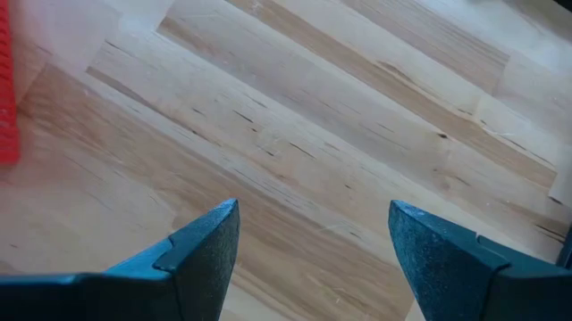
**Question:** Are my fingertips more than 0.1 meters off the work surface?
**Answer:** No

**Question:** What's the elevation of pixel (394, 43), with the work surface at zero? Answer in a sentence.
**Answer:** Measured up from the work surface, pixel (394, 43) is at 0.000 meters.

